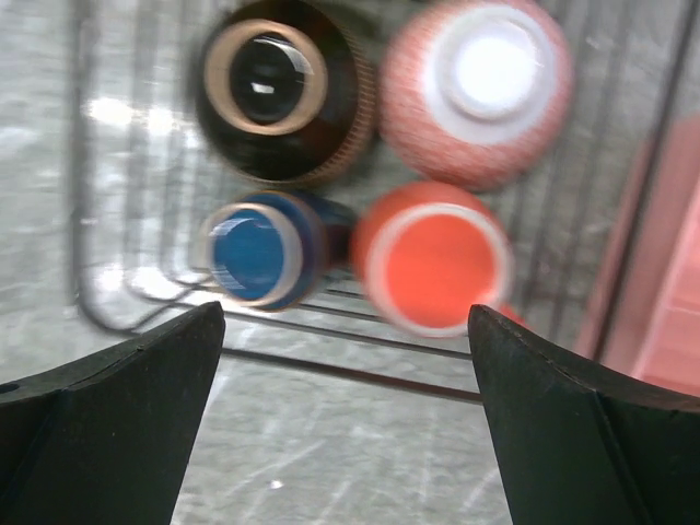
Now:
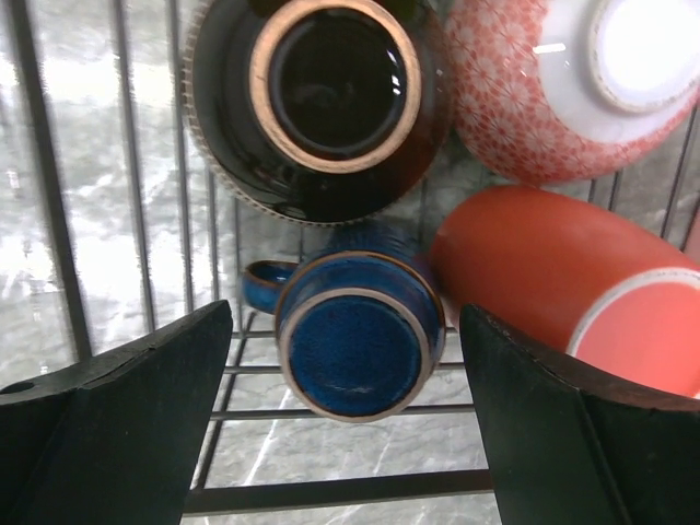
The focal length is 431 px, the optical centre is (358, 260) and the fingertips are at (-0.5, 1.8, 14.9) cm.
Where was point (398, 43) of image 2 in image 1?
[309, 54]
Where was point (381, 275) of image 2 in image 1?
[281, 204]
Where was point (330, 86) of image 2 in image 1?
[265, 79]
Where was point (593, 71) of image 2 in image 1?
[442, 87]
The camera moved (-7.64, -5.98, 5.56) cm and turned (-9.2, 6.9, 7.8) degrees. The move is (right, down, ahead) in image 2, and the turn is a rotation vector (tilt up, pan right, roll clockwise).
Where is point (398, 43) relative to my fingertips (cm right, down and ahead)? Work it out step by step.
In image 1: (309, 54)
Lens distortion: small
Corrected for the turn = (309, 54) rotated by (9.2, -6.9, -7.8) degrees = (211, -32)
Shift in x = 211 - 398 = -187 px
Pixels from centre = 211 - 358 = -147 px
Depth = (focal length * move right - pixels from centre * move ahead) / shift = (431 * (-7.64) - (-147) * 5.56) / (-187) = (-3292.84 - (-817.32)) / (-187) = -2475.52 / (-187) = 13.2 cm
Right of the camera = (x - centre x) * depth / focal length = (398 - 358) * 13.2 / 431 = 1.2 cm
Down from the camera = (y - centre y) * depth / focal length = (43 - 260) * 13.2 / 431 = -6.6 cm
Offset = (right, down, depth) - fingertips = (1.2, -6.6, 13.2) - (-0.5, 1.8, 14.9) = (1.7, -8.4, -1.7) cm
If I closed now, would that point be between the fingertips? no
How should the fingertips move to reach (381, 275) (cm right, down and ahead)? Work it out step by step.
In image 1: (281, 204)
Lens distortion: small
Corrected for the turn = (281, 204) rotated by (9.2, -6.9, -7.8) degrees = (210, 144)
Shift in x = 210 - 381 = -171 px
Pixels from centre = 210 - 358 = -148 px
Depth = (focal length * move right - pixels from centre * move ahead) / shift = (431 * (-7.64) - (-148) * 5.56) / (-171) = (-3292.84 - (-822.88)) / (-171) = -2469.96 / (-171) = 14.4 cm
Right of the camera = (x - centre x) * depth / focal length = (381 - 358) * 14.4 / 431 = 0.8 cm
Down from the camera = (y - centre y) * depth / focal length = (275 - 260) * 14.4 / 431 = 0.5 cm
Offset = (right, down, depth) - fingertips = (0.8, 0.5, 14.4) - (-0.5, 1.8, 14.9) = (1.3, -1.3, -0.5) cm
If I closed now, would that point be between the fingertips? maybe
